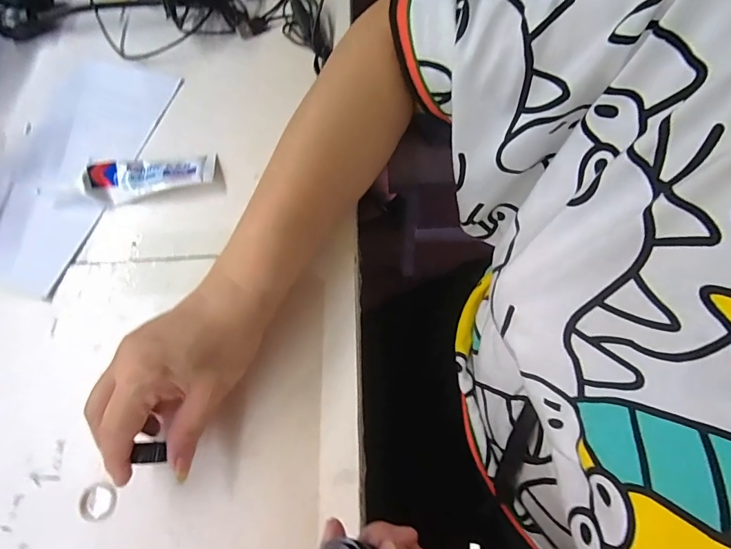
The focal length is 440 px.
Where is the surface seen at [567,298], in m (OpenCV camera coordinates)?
(0.111, 0.014, 0.241)

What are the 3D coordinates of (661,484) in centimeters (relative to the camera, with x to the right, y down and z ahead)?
(14.4, 10.2, 21.2)

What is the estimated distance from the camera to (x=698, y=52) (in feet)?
0.579

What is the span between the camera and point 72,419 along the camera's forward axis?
31.3 cm

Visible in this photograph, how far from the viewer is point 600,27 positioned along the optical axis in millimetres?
201

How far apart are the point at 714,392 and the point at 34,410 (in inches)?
16.47

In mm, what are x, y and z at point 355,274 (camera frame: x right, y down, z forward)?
(-8, 0, 342)

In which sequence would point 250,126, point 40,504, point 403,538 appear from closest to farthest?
point 403,538
point 40,504
point 250,126

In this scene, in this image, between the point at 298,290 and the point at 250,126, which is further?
the point at 250,126

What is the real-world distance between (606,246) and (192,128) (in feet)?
1.165

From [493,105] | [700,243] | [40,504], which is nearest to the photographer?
[700,243]

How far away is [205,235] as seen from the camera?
1.184 feet

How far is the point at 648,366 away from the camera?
22.2cm

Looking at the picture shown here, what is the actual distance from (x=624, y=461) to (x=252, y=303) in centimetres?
22.6

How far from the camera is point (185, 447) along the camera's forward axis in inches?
10.51

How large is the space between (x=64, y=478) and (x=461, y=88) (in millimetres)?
365

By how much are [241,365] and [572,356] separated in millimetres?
198

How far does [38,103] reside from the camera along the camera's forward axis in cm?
43.1

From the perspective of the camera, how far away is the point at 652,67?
191 mm

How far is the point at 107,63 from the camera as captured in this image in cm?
44.1

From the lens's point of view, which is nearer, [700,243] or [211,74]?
[700,243]

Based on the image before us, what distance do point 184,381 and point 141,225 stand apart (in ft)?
0.574

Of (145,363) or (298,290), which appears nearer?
(145,363)
